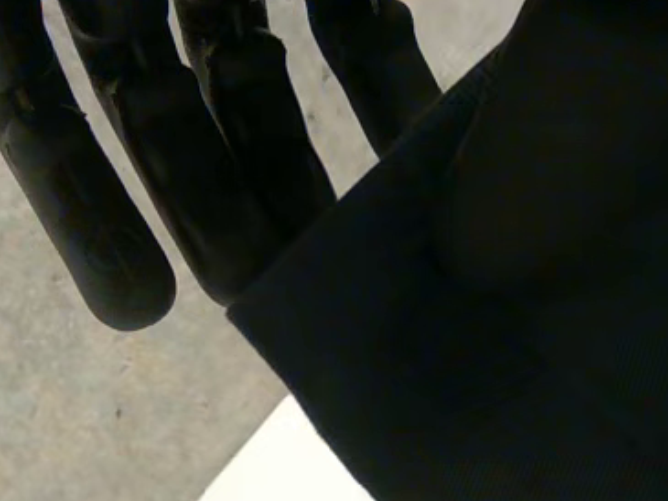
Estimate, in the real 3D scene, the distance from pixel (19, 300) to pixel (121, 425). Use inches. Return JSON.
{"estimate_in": 5.1}

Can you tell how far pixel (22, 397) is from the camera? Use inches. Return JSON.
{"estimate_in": 22.0}

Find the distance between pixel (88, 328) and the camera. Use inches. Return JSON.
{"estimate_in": 22.9}

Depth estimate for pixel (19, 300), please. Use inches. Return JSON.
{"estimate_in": 22.2}

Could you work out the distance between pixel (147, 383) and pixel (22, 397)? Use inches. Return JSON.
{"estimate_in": 3.9}

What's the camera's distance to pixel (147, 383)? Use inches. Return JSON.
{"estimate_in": 23.4}

